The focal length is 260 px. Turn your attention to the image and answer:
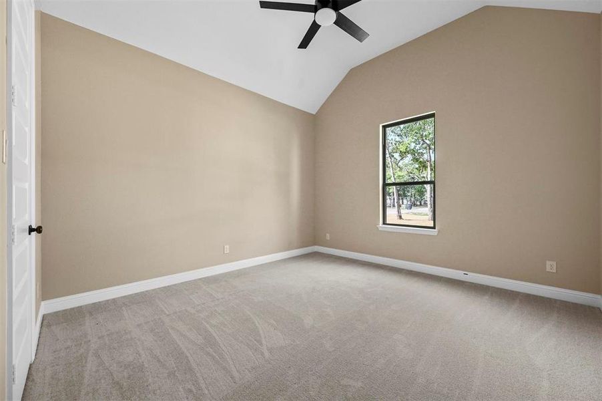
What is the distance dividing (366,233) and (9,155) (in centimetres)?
424

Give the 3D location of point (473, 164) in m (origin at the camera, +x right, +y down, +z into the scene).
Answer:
(2.24, -0.47, 3.40)

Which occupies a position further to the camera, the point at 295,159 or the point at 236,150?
the point at 295,159

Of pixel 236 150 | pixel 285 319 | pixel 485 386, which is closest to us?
pixel 485 386

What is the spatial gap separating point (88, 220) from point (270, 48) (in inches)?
125

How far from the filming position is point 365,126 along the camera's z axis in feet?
15.0

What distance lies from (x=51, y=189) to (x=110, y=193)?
481 millimetres

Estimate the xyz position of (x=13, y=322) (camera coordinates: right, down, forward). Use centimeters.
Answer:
(-130, 55, 118)

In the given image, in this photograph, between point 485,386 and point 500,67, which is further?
point 500,67

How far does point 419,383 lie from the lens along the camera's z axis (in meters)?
1.59

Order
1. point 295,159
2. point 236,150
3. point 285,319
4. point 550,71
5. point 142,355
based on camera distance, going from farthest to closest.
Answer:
point 295,159 → point 236,150 → point 550,71 → point 285,319 → point 142,355

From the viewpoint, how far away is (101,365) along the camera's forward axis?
1.76 metres

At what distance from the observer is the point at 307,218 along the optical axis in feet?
17.4

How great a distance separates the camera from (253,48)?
3.68 metres

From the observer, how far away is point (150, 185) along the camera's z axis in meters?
3.21

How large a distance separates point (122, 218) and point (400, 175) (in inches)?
154

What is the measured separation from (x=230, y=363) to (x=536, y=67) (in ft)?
13.9

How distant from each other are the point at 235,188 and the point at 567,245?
163 inches

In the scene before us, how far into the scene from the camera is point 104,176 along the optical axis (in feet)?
9.46

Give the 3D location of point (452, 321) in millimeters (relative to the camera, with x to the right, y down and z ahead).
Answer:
(1370, 1098, 2377)

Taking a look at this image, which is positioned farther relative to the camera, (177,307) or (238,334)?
(177,307)

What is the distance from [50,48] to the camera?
2.57 meters

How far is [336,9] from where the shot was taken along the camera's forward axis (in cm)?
264
